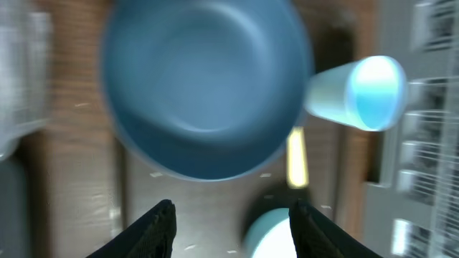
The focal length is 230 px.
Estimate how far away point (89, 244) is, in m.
0.24
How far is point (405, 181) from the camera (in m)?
0.31
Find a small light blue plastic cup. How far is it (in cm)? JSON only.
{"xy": [346, 83], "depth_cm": 22.7}
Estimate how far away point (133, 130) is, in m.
0.21
